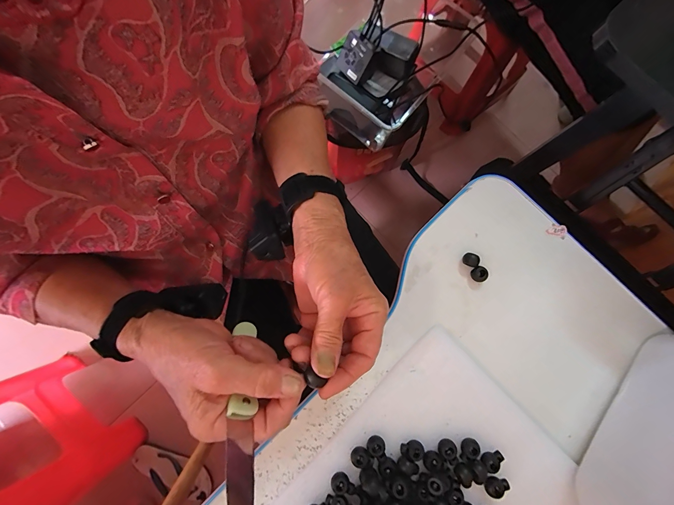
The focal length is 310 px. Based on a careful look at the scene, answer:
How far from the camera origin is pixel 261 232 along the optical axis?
1.000 feet

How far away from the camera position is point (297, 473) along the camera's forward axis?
308mm

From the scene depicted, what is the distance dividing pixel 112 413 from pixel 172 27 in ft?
3.377

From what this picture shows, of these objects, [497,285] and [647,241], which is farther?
[647,241]

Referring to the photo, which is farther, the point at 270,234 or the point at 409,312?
the point at 409,312

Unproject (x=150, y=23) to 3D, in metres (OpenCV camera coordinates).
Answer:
(-0.104, -0.128, 0.171)

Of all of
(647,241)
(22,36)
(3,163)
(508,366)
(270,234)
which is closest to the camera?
(22,36)

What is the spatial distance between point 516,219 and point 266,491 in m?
0.401

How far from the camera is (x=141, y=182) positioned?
272mm

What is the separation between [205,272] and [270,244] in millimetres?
107

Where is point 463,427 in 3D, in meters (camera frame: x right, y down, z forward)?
(0.129, 0.178, 0.313)

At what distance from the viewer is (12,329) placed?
1.032 meters

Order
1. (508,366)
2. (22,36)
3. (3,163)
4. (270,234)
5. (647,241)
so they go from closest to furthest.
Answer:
(22,36) → (3,163) → (270,234) → (508,366) → (647,241)

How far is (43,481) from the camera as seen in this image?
2.211 ft

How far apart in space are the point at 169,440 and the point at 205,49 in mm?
1059

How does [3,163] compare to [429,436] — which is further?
[429,436]

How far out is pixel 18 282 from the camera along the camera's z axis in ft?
0.908

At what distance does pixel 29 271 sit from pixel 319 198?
0.905ft

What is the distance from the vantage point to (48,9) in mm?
133

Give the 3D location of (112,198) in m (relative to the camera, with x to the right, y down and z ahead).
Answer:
(-0.196, -0.047, 0.266)

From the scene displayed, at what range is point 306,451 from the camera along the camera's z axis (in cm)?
31.4

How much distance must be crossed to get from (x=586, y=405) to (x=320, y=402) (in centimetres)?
29.0

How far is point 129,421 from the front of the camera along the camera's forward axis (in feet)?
2.931
